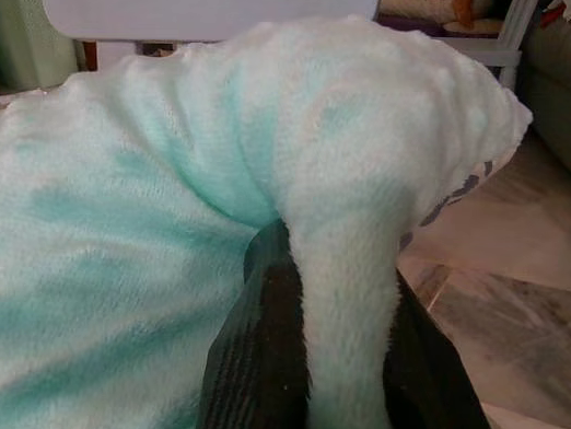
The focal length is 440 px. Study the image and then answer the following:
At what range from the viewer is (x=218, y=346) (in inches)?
2.53

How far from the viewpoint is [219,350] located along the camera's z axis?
2.50 inches

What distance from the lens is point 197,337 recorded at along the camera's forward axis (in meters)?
0.09

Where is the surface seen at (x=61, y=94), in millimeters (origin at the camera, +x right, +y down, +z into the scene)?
(-63, -34, 123)

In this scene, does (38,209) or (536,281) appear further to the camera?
(536,281)

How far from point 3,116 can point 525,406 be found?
0.76 metres

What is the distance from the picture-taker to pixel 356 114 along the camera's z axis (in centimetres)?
7.5

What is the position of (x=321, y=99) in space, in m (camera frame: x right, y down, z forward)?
(0.007, -0.021, 0.082)

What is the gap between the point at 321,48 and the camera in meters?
0.10

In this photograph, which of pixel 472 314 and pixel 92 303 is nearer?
pixel 92 303

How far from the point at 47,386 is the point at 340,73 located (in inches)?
3.09

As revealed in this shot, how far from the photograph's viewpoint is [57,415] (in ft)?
0.23

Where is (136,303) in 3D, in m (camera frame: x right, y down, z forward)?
(-0.030, 0.018, 0.087)

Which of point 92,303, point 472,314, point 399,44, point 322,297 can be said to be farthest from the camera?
point 472,314

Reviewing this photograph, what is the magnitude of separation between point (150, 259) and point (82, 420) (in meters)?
0.03

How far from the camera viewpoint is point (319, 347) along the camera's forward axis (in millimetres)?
61

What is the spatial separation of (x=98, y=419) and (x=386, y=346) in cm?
4.9

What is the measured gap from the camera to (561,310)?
32.65 inches

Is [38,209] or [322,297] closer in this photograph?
[322,297]

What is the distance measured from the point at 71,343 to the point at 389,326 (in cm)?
5.6

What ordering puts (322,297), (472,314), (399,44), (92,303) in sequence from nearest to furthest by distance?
(322,297)
(92,303)
(399,44)
(472,314)

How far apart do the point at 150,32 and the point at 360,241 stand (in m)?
0.44

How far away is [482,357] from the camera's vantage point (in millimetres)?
745
